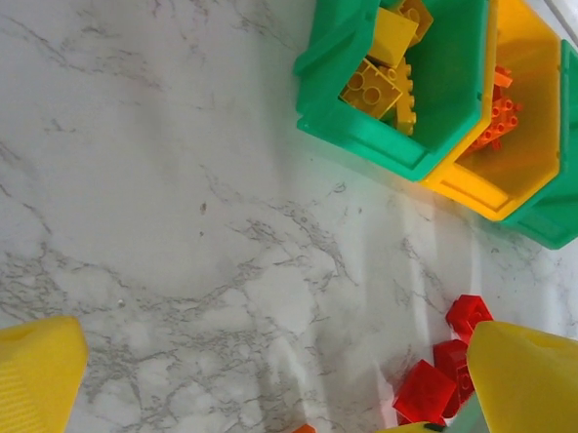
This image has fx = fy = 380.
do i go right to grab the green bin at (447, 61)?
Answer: yes
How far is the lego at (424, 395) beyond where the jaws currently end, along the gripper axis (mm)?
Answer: Roughly 125 mm ahead of the tips.
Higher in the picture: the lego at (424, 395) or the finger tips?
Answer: The finger tips are higher in the picture.
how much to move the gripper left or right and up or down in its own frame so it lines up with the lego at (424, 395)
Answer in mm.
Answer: Go 117 mm right and 196 mm down.
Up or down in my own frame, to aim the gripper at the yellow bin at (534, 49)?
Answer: It's up.
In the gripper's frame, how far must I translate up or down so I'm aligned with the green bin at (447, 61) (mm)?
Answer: Move 32 mm up.
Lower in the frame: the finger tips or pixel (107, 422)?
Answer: Pixel (107, 422) is lower in the frame.
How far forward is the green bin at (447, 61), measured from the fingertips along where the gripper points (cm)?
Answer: Roughly 26.1 cm.
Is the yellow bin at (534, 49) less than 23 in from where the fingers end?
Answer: yes
